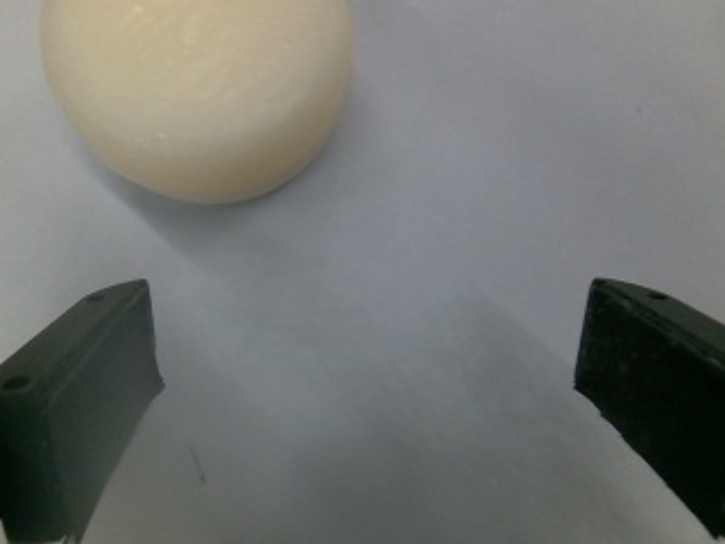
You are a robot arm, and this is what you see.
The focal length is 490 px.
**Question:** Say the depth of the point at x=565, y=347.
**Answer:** ~132 mm

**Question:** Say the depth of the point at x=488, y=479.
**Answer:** ~128 mm

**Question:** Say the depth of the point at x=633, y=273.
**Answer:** ~134 mm

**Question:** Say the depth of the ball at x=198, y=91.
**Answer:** ~93 mm

